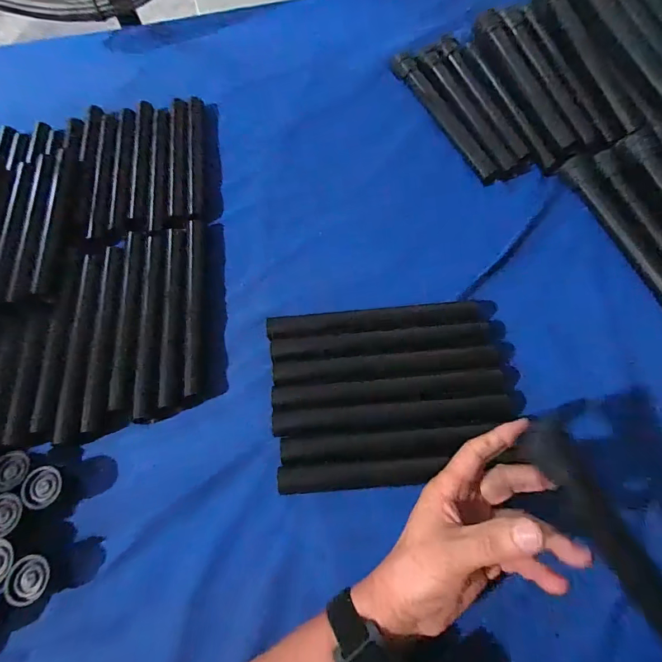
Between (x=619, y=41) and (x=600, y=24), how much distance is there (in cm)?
3.6

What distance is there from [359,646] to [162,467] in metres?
0.234

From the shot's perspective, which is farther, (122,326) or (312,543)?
(122,326)

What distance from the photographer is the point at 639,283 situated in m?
0.440

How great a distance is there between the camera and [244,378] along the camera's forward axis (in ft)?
1.435

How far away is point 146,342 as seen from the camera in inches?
17.28

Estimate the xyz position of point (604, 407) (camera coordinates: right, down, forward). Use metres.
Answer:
(0.258, 0.073, 0.388)

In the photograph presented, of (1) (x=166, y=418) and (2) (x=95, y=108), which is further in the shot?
(2) (x=95, y=108)

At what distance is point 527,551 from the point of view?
0.242m

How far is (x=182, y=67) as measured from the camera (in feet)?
2.167

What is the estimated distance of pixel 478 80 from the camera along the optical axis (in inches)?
23.01

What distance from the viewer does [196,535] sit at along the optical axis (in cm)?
37.2

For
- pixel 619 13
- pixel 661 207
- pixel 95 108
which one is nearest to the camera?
pixel 661 207

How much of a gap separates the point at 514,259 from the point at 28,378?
1.762 ft

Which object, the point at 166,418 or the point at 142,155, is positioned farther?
the point at 142,155

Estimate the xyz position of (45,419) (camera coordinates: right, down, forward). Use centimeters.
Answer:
(-28.3, 8.7, 40.7)

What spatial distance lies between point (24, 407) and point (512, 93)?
0.693 m

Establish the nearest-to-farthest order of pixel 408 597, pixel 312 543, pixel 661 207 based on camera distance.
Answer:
pixel 408 597, pixel 312 543, pixel 661 207

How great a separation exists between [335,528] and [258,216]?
0.373 meters

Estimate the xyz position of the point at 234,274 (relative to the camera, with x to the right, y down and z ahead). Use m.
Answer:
(-0.115, -0.067, 0.488)

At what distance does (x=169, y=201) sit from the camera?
1.741 feet

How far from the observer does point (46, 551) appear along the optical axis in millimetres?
352

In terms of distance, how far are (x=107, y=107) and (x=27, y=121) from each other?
12.8 cm
